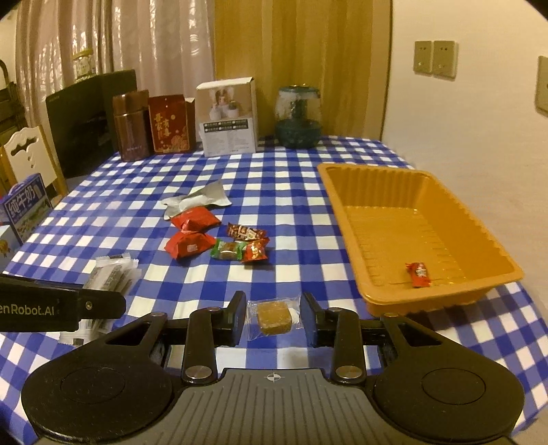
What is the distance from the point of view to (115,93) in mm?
699

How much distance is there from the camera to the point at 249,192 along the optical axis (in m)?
0.452

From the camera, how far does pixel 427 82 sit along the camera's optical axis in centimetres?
43.6

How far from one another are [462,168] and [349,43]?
46.9cm

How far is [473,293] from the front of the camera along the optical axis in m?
0.200

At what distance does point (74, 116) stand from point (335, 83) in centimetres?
92.1

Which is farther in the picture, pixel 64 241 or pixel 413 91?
pixel 413 91

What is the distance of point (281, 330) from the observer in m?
0.132

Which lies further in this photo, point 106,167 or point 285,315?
point 106,167

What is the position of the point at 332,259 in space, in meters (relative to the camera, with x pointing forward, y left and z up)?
(0.309, -0.073, -0.028)

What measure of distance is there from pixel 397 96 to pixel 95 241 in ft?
2.608

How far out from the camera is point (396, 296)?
7.09 inches

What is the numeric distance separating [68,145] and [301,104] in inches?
35.37

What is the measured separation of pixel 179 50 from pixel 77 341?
1.638m

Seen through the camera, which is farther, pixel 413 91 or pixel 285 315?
pixel 413 91

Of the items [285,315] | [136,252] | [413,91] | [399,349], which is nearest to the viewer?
[399,349]

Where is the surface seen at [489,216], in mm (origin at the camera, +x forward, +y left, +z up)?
(322, -371, 36)

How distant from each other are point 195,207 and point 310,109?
1.326 ft

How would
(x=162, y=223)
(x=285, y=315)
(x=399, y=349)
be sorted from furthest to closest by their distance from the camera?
1. (x=162, y=223)
2. (x=285, y=315)
3. (x=399, y=349)

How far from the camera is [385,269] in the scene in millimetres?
290

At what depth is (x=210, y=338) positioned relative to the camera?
2.90 inches

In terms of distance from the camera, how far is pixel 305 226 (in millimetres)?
369

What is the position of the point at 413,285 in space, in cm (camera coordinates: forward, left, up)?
(25.8, -16.0, -5.6)
